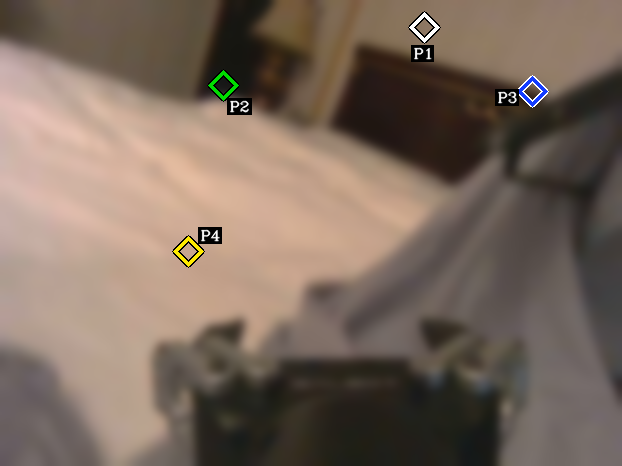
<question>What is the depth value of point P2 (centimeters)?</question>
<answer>353 centimetres</answer>
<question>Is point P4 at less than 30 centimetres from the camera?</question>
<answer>no</answer>
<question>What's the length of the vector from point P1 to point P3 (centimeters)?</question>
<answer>74 centimetres</answer>
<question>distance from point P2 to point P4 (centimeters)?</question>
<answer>346 centimetres</answer>
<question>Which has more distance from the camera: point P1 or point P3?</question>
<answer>point P1</answer>
